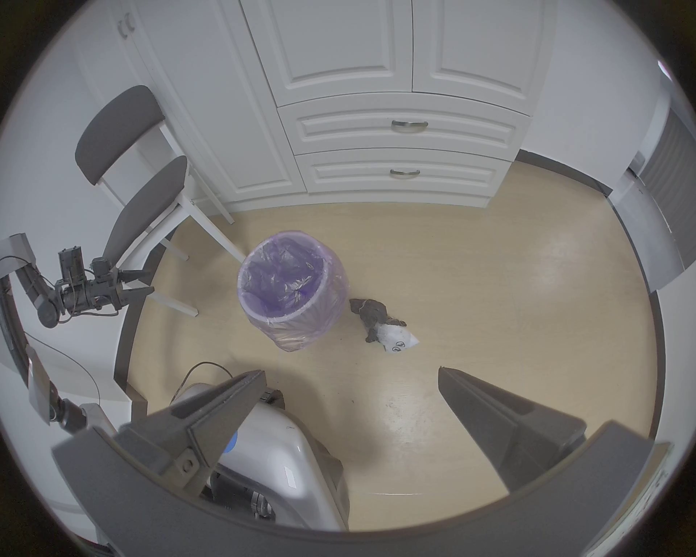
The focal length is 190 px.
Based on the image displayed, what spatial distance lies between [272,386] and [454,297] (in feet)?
2.173

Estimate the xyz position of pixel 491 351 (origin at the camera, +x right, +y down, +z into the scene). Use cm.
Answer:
(45.4, 22.8, 48.3)

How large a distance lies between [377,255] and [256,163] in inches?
23.54

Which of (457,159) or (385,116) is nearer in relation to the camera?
(385,116)

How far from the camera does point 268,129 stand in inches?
19.69

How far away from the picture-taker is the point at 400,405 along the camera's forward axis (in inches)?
18.32

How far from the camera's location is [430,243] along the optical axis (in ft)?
2.203

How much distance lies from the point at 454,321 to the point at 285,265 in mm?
541

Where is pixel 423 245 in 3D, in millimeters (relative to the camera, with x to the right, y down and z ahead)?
(283, -125, 670)

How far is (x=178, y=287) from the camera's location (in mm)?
756

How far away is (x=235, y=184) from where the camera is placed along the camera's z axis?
2.381ft

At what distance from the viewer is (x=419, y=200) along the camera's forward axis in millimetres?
745

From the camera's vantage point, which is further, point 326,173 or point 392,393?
point 326,173

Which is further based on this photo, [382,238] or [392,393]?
[382,238]

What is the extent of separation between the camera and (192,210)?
1.342ft

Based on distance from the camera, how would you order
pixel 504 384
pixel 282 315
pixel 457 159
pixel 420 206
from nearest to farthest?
pixel 282 315
pixel 504 384
pixel 457 159
pixel 420 206

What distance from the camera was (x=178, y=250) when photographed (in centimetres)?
76.7

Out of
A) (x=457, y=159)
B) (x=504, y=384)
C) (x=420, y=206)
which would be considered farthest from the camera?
(x=420, y=206)

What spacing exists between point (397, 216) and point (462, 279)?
356 mm

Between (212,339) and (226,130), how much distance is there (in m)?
0.782

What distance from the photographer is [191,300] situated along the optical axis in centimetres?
71.1

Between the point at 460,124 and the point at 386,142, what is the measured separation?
24.4cm

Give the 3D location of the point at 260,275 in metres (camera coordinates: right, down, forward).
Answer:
(-0.236, -0.009, 0.482)
